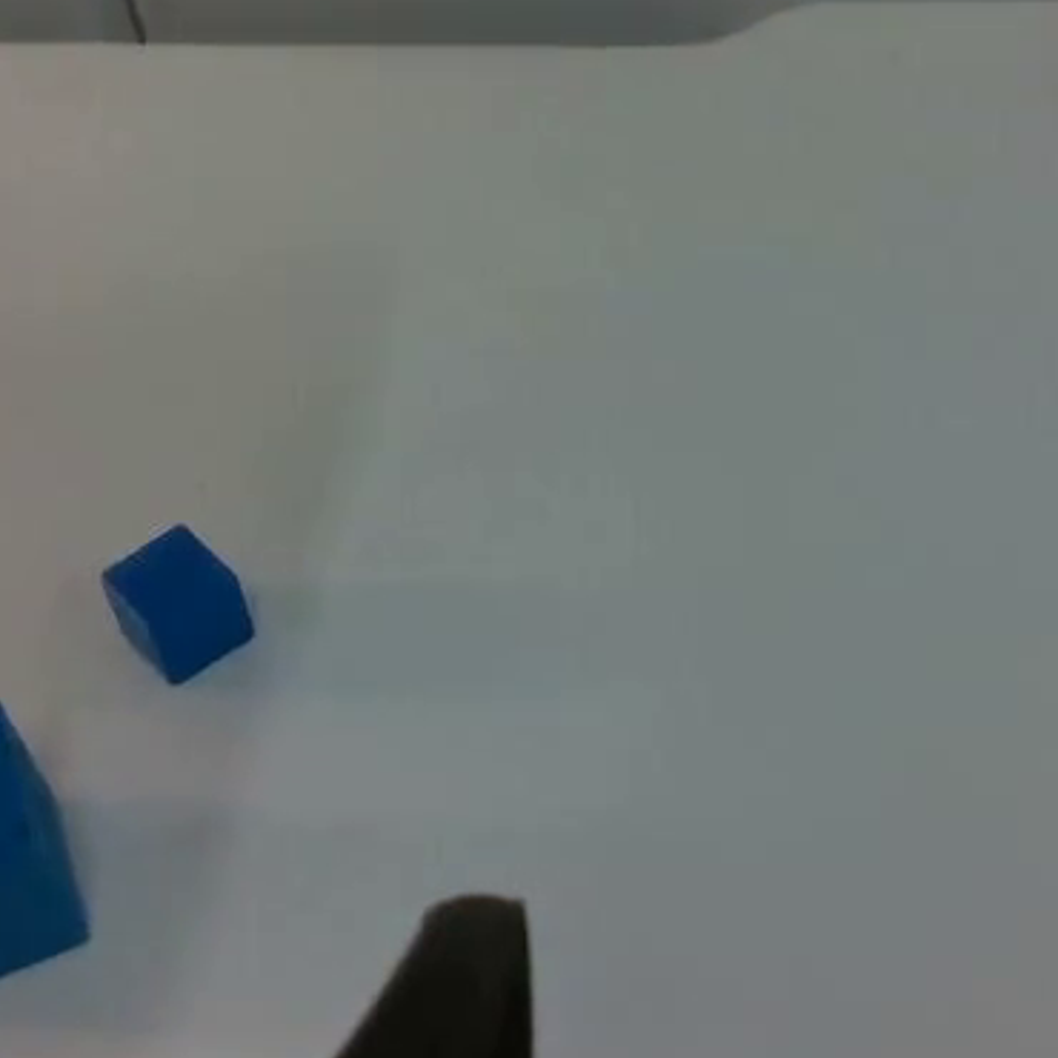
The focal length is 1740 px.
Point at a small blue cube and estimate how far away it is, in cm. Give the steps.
Pixel: (178, 596)
Edges: (142, 546), (214, 659)
Size in the image = sqrt((214 - 142)^2 + (659 - 546)^2) = 134 px
True size: about 3.9 cm
Distance from the camera = focal length * true size / size in the image = 1740 * 3.9 / 134 = 50.6 cm
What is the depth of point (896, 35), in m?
0.707
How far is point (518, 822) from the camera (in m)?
0.478
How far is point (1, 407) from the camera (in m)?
0.599
